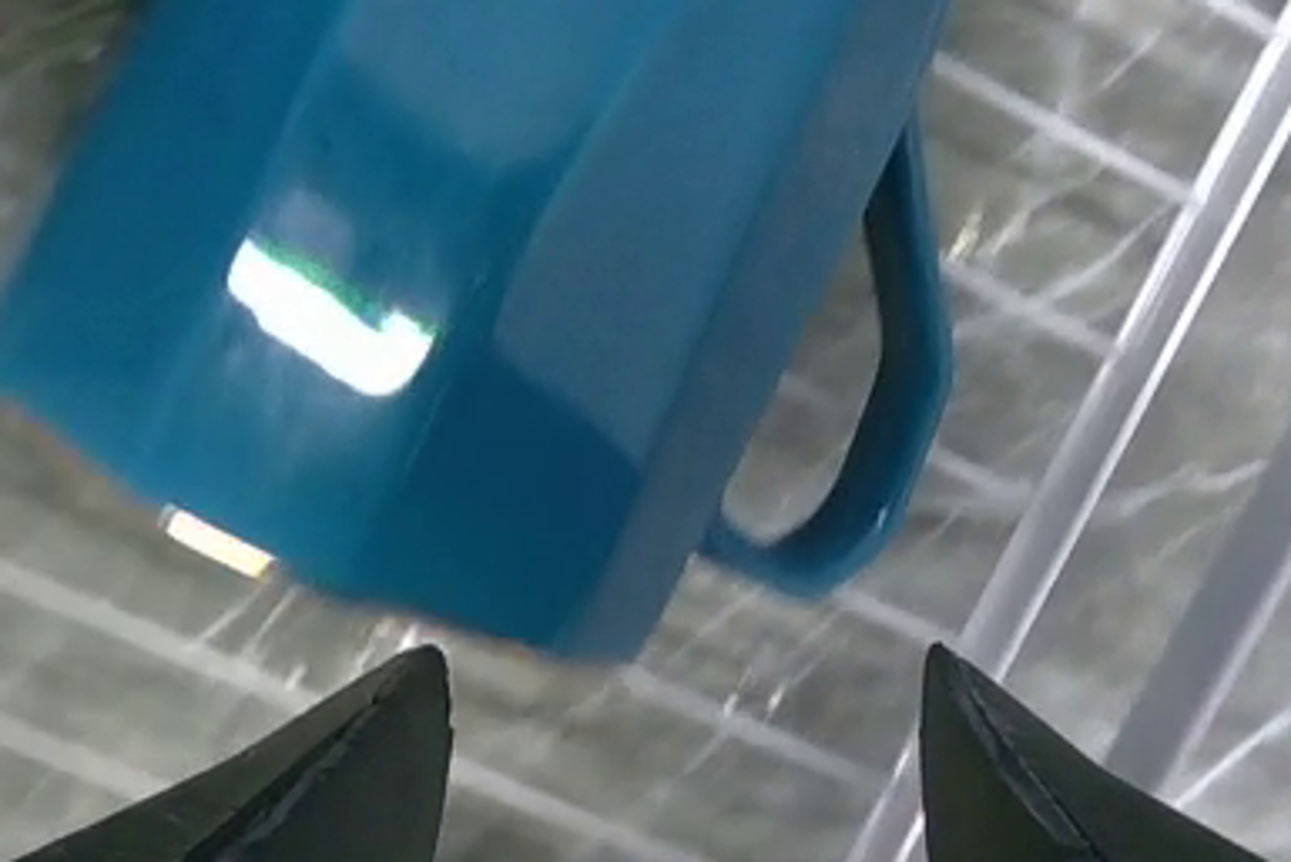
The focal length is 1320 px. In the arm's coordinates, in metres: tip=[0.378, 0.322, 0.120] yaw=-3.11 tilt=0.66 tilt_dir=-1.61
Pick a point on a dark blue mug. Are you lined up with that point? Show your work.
Dark blue mug: at (534, 166)
Going straight down, the gripper lands at: (673, 498)
Gap right in the image ≈ -0.012 m
Gap up in the image ≈ 0.056 m
Image right, in the arm's axes = (cos(yaw), sin(yaw)) = (cos(-3.11), sin(-3.11)) = (-1.000, -0.032)
Image up, in the arm's axes = (-sin(yaw), cos(yaw)) = (0.032, -1.000)
Move = gap right × image right + gap up × image up = -0.012 × (-1.000, -0.032) + 0.056 × (0.032, -1.000) = (0.014, -0.056) m
New position = tip + move = (0.378, 0.322) + (0.014, -0.056) = (0.392, 0.266) m
Length of the move = √(0.014² + (-0.056)²) = 0.058 m
Lined up (within 0.02 m)? 0.058 ≥ 0.02, so no
